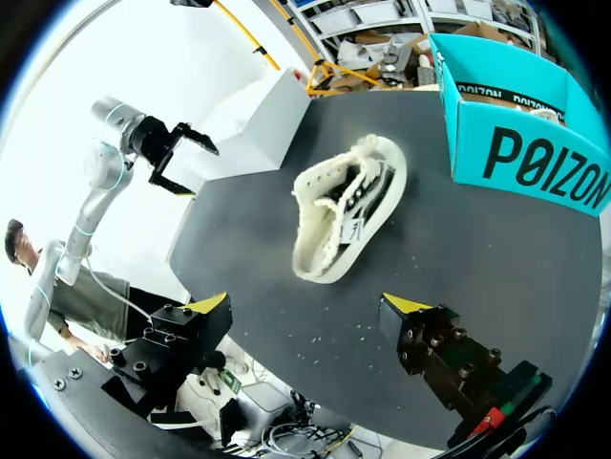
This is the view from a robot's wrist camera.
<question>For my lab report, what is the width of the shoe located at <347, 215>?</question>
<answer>around 14.1 centimeters</answer>
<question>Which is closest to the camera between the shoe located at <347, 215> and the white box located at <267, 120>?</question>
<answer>the shoe</answer>
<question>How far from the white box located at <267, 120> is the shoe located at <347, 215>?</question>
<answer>around 32.8 centimeters</answer>
